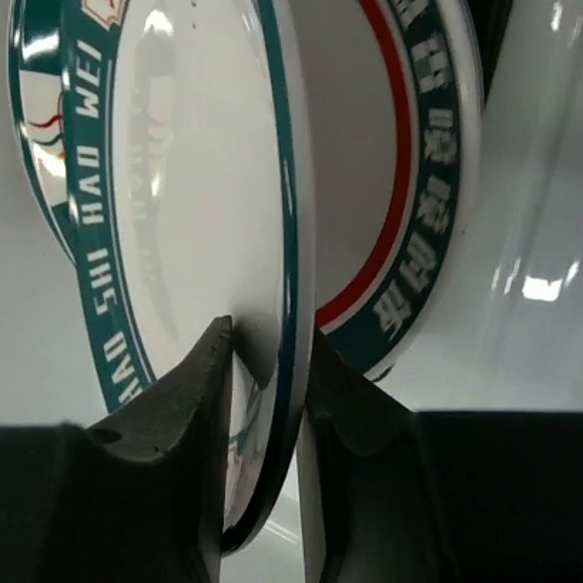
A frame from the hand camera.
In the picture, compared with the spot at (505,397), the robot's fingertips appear higher.
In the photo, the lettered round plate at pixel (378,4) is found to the right of the gripper.
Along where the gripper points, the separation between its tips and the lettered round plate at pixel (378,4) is 8 centimeters.
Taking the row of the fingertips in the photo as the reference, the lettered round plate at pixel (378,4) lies above it.
